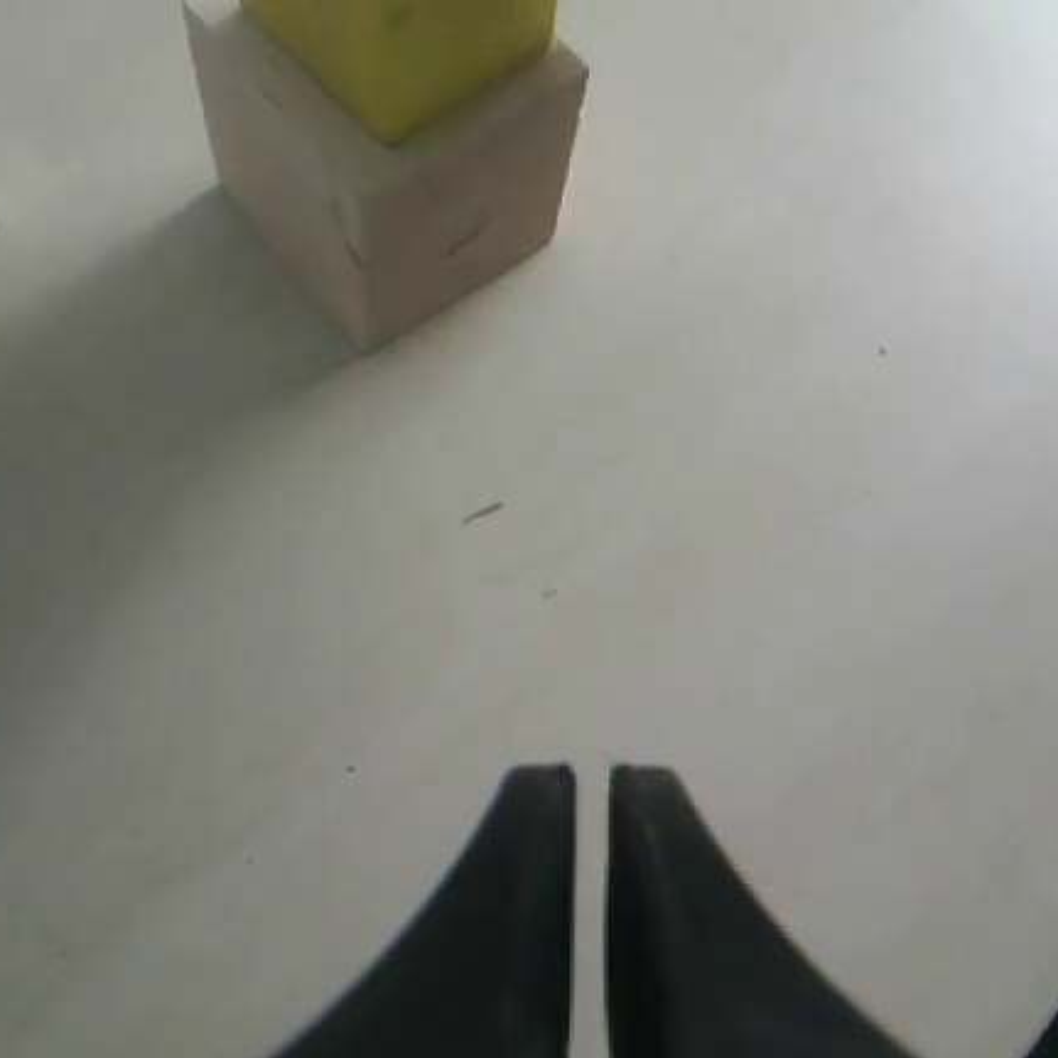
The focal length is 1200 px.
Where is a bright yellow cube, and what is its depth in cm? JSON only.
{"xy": [396, 60], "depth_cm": 29.3}
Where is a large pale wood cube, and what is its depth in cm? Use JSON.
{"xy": [391, 231], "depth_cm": 33.1}
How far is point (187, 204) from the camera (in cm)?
39.3
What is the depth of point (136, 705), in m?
0.33
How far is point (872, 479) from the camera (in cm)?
39.4
